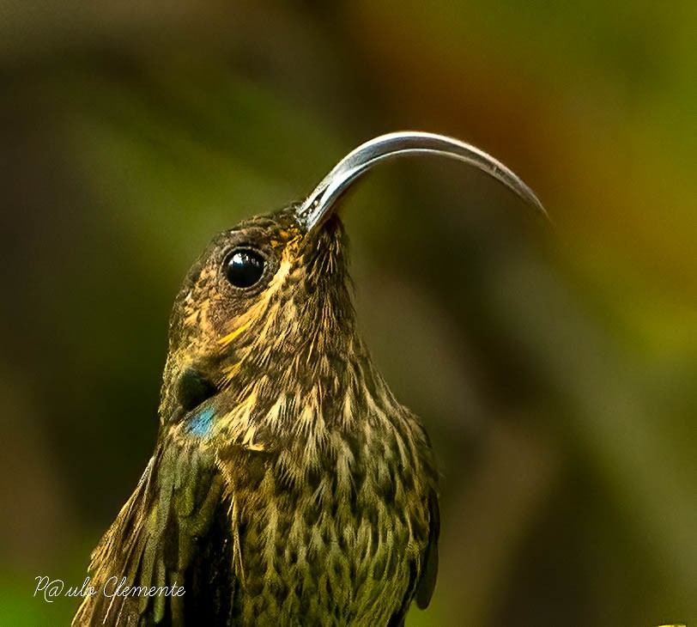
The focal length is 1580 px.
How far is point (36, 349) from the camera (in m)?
0.215
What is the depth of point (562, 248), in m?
0.213
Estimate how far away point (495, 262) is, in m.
0.222
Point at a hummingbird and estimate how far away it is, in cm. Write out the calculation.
Pixel: (278, 441)
Endpoints: (230, 623), (367, 142)
Apparent span = sqrt((367 - 230)^2 + (623 - 142)^2) = 500 px
Physical span: about 5.5 cm
Depth = focal length * physical span / apparent span = 1580 * 5.5 / 500 = 17.4 cm
